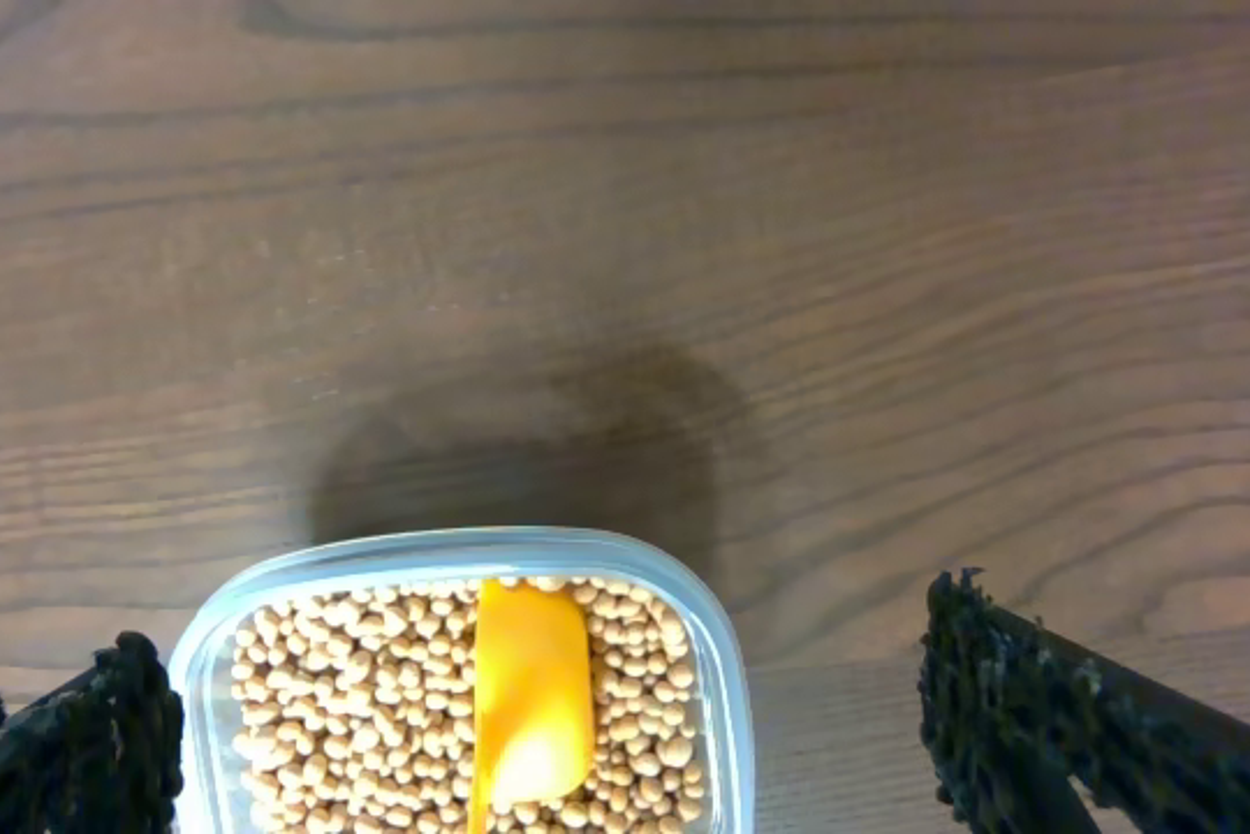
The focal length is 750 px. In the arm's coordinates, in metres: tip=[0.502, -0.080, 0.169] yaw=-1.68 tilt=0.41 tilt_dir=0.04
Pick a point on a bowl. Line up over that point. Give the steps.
Bowl: at (494, 552)
Spot straight below the gripper: (548, 531)
Offset right in the image ≈ -0.015 m
Offset up in the image ≈ -0.007 m
Image right, in the arm's axes = (cos(yaw), sin(yaw)) = (cos(-1.68), sin(-1.68)) = (-0.109, -0.994)
Image up, in the arm's axes = (-sin(yaw), cos(yaw)) = (0.994, -0.109)
Move = offset right · image right + offset up · image up = -0.015 · (-0.109, -0.994) + (-0.007) · (0.994, -0.109) = (-0.005, 0.016) m
Target = tip + move = (0.502, -0.080) + (-0.005, 0.016) = (0.497, -0.064) m
Distance to move = √((-0.005)² + 0.016²) = 0.017 m
Lined up before the move (within 0.02 m)? 0.017 < 0.02, so yes
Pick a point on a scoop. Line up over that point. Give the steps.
Scoop: at (535, 703)
Spot straight below the gripper: (548, 531)
Offset right in the image ≈ -0.003 m
Offset up in the image ≈ -0.048 m
Image right, in the arm's axes = (cos(yaw), sin(yaw)) = (cos(-1.68), sin(-1.68)) = (-0.109, -0.994)
Image up, in the arm's axes = (-sin(yaw), cos(yaw)) = (0.994, -0.109)
Move = offset right · image right + offset up · image up = -0.003 · (-0.109, -0.994) + (-0.048) · (0.994, -0.109) = (-0.047, 0.008) m
Target = tip + move = (0.502, -0.080) + (-0.047, 0.008) = (0.455, -0.072) m
Distance to move = √((-0.047)² + 0.008²) = 0.048 m
Lined up before the move (within 0.02 m)? 0.048 ≥ 0.02, so no
